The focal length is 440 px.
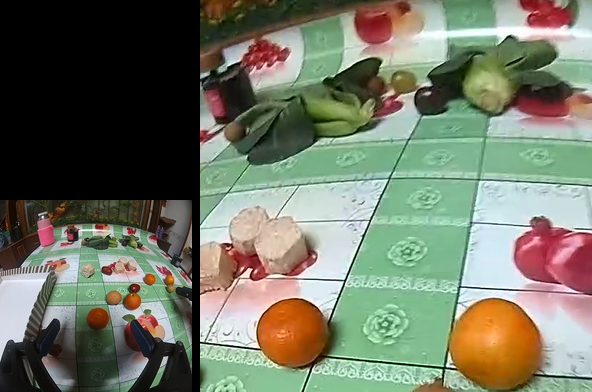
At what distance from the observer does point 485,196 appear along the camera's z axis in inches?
10.49

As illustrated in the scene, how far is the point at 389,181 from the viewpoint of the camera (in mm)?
300

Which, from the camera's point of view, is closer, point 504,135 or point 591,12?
point 504,135

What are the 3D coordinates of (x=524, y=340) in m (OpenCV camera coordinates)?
(0.045, 0.049, 0.144)

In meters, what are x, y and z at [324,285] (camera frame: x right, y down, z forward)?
(-0.037, 0.046, 0.224)

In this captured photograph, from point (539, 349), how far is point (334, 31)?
0.528 metres

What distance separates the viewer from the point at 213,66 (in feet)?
1.549

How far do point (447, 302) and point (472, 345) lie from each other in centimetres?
5.2

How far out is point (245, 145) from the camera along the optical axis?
1.310ft

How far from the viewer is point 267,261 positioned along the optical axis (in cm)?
23.4

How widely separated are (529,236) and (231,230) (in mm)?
172

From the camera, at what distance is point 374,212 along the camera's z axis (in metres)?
0.271

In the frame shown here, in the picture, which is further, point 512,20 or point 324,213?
point 512,20

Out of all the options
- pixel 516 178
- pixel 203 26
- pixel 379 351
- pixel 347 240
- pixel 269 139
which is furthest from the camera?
pixel 203 26

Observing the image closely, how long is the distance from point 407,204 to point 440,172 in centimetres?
4.1

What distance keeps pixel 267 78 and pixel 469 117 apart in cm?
34.7

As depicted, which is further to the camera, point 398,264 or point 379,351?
point 398,264

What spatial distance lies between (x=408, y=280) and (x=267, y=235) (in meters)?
0.085

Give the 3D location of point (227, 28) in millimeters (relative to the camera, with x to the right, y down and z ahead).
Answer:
(-539, -580, 1318)

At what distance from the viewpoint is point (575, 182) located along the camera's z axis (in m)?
0.266

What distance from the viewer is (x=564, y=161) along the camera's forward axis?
0.288m

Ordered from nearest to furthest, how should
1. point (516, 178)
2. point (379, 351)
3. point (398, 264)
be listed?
point (379, 351) → point (398, 264) → point (516, 178)

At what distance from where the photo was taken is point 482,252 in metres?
0.223
